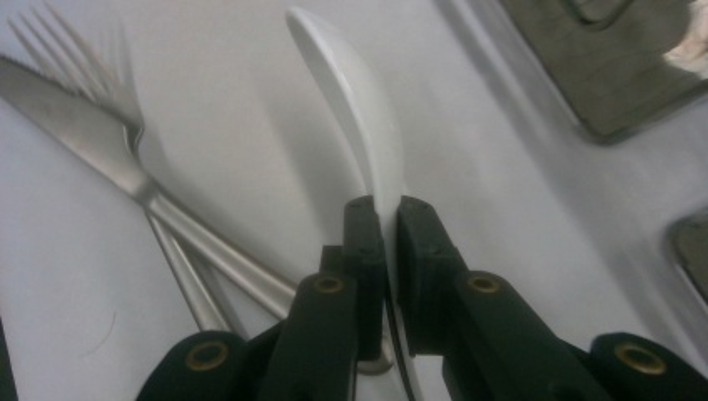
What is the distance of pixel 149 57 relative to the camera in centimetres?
16.8

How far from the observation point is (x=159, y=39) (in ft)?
0.56

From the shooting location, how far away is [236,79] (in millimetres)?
163

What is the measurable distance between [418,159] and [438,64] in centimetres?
4.5

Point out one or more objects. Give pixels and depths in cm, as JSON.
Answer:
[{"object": "knife", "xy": [75, 107], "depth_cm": 14.7}]

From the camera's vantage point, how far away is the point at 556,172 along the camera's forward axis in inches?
5.71

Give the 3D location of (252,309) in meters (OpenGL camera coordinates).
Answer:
(-0.039, -0.042, -0.140)

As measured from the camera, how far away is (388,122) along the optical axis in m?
0.10

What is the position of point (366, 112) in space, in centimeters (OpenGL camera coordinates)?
(0.3, 2.3, -9.6)

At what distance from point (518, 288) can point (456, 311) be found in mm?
86

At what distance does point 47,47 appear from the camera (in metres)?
0.17

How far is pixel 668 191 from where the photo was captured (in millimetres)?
141

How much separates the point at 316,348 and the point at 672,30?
0.400 feet

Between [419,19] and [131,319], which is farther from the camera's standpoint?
[419,19]

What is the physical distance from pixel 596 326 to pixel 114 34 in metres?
0.24

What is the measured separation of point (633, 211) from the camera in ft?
0.46

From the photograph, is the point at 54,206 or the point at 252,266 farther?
the point at 54,206

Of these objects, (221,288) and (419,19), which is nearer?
(221,288)
